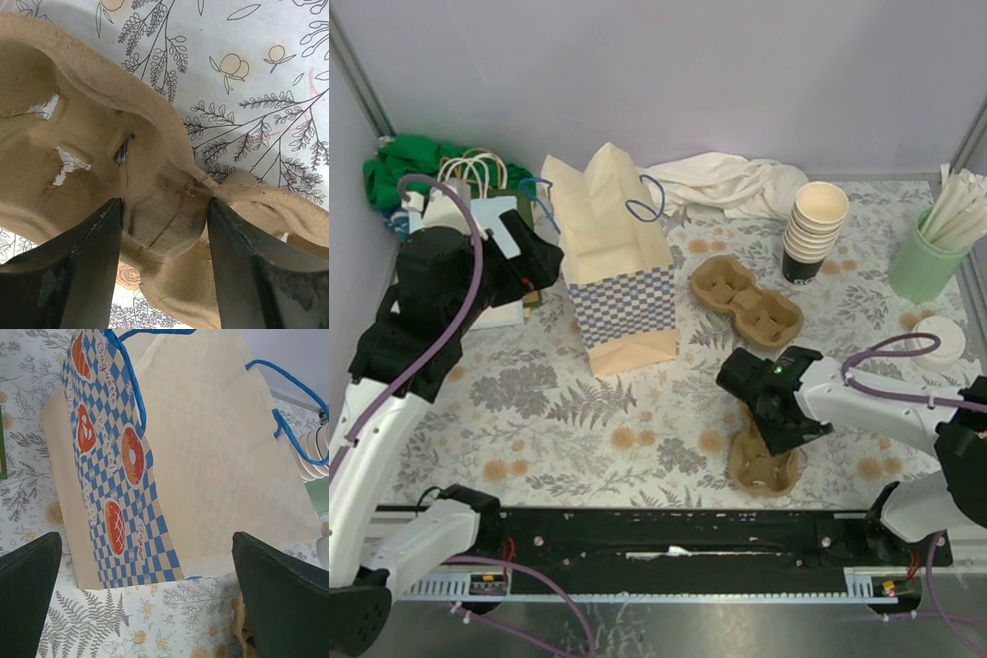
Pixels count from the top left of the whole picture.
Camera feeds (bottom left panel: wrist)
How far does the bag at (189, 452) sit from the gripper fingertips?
The fingertips are 27.2 centimeters from the bag at (189, 452).
